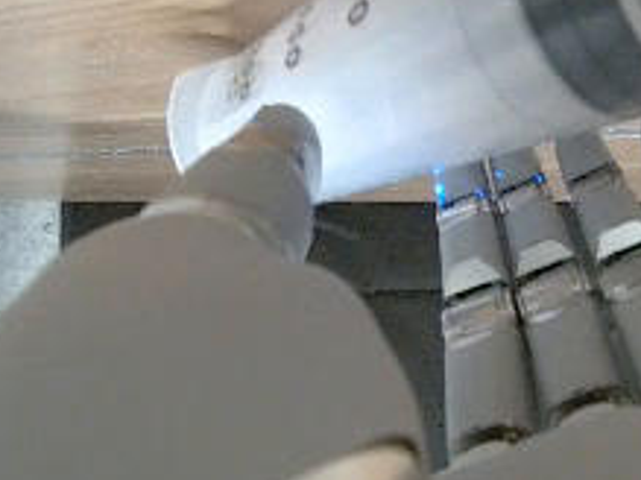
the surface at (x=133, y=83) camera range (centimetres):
33.0
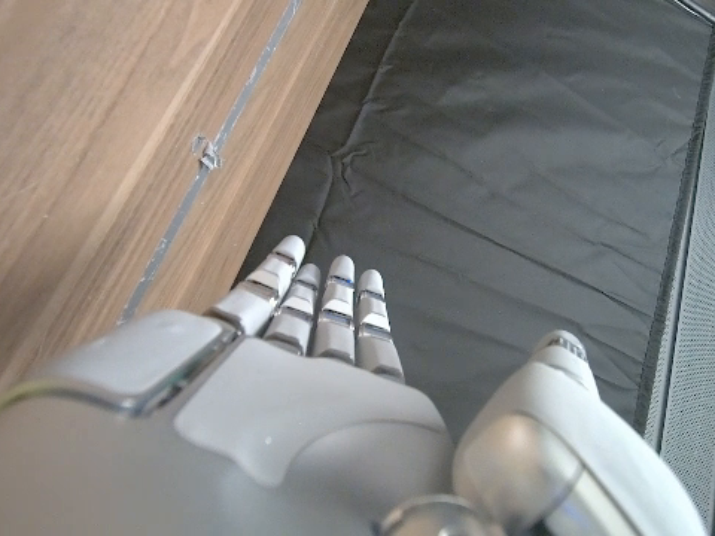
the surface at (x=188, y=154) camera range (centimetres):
27.2
